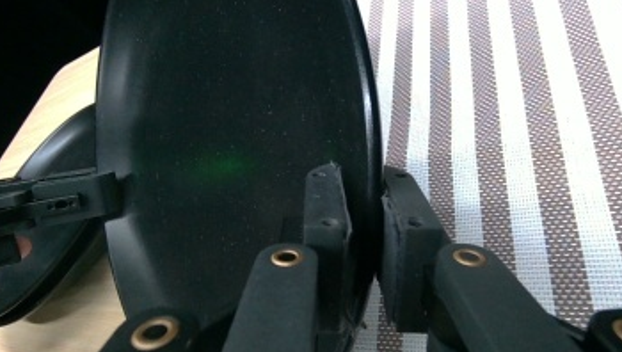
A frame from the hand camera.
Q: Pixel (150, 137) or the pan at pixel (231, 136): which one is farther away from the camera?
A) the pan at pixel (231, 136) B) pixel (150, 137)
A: B) pixel (150, 137)
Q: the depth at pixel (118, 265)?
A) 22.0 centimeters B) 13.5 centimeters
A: A) 22.0 centimeters
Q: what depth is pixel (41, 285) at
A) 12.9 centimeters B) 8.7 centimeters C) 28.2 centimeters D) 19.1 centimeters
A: C) 28.2 centimeters
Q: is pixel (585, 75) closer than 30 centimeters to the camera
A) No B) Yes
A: B) Yes
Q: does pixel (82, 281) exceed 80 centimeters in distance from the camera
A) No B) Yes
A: A) No
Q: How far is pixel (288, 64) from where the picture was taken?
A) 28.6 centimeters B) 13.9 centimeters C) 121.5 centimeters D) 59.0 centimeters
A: B) 13.9 centimeters
